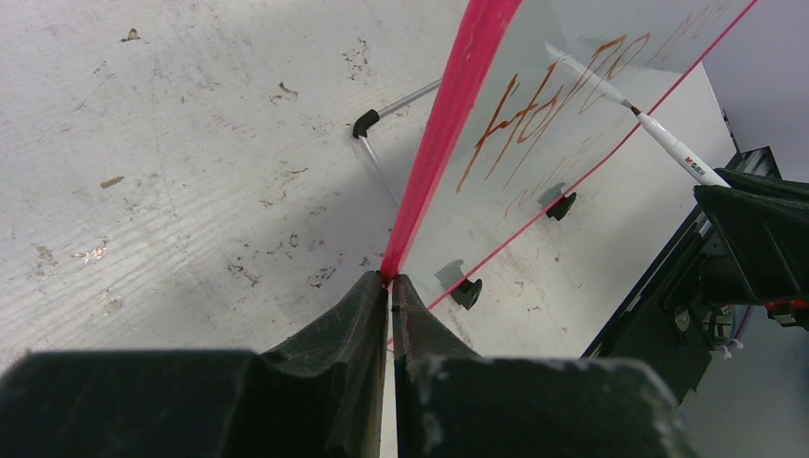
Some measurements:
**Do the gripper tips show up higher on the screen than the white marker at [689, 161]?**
No.

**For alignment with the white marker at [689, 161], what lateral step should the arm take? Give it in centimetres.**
Close to 18.8 cm right.

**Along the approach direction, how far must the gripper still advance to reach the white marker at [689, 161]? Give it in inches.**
4.8 in more.

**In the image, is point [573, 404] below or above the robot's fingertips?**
In the image, point [573, 404] is below the robot's fingertips.

